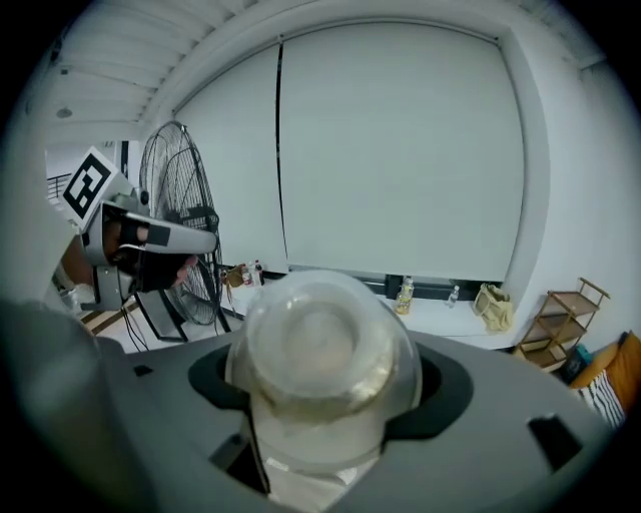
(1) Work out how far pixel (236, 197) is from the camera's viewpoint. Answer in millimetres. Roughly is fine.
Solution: Pixel (236, 197) sits about 1173 mm away.
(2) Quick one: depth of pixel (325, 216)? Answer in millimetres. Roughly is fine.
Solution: Close to 997 mm.
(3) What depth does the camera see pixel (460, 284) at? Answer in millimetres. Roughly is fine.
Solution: Around 1024 mm.
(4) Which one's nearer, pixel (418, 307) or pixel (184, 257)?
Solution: Pixel (184, 257), by the look of it.
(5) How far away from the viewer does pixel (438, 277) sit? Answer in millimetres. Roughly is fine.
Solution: Close to 891 mm.
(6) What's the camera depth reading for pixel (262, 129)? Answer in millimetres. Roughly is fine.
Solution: Close to 909 mm.
